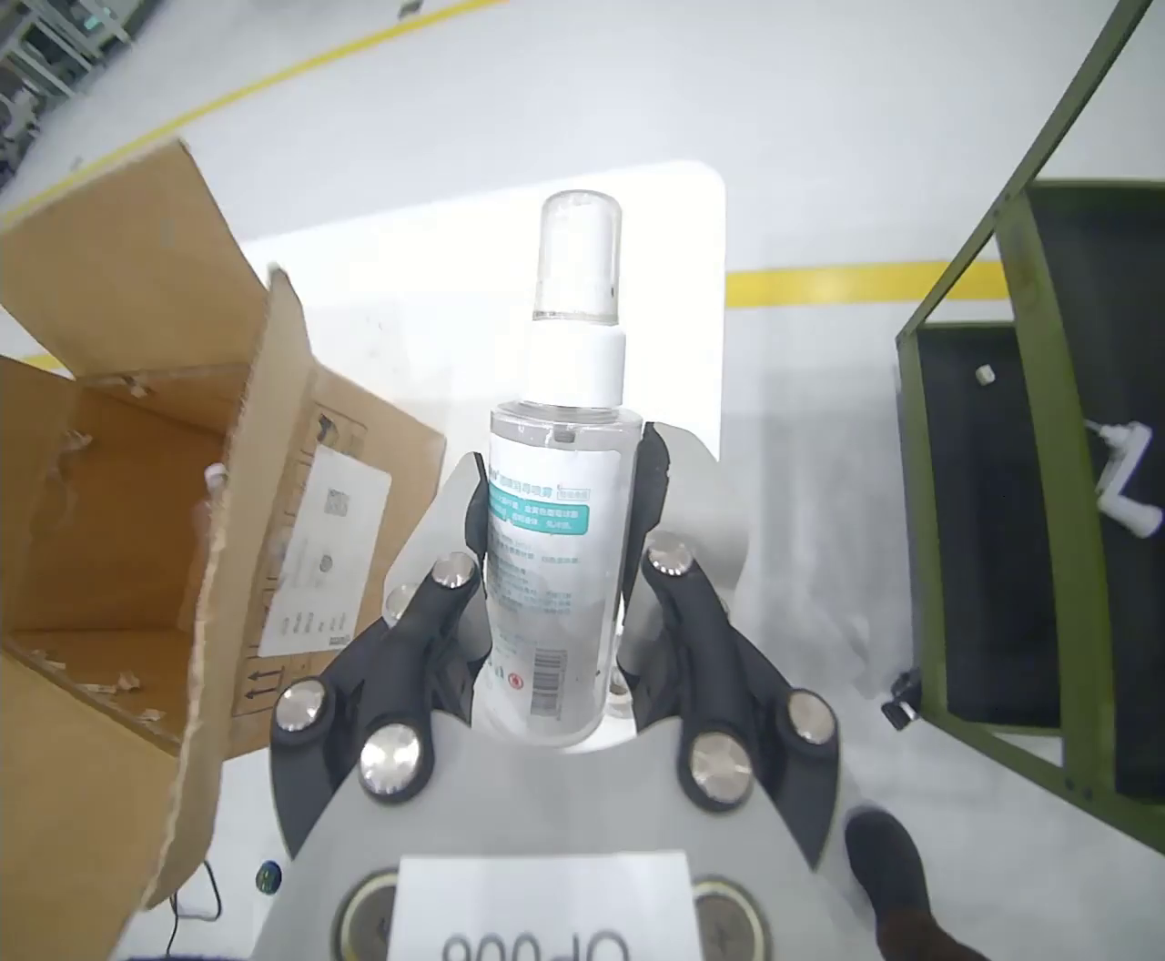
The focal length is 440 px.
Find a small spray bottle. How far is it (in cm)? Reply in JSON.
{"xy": [564, 445], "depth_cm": 9.2}
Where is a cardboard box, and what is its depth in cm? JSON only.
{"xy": [192, 365], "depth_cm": 32.0}
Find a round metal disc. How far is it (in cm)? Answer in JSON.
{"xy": [297, 709], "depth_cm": 6.6}
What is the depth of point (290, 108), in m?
1.739
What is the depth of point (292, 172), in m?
1.622
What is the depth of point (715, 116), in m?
1.132
